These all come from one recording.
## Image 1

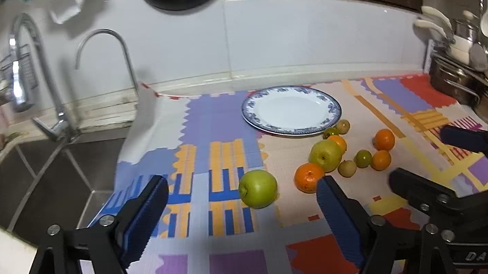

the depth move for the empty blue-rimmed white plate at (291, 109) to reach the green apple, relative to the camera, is closer
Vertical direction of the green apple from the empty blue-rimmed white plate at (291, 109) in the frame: down
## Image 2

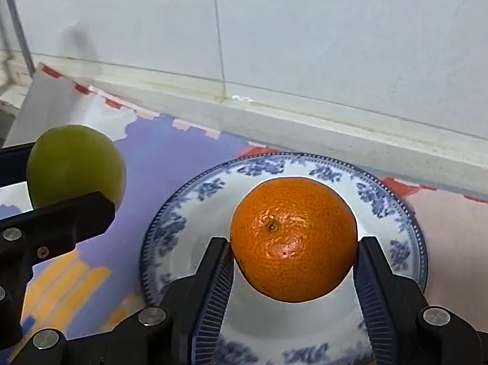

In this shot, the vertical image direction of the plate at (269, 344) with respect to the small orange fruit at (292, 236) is down.
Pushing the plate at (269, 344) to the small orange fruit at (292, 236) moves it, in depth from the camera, closer
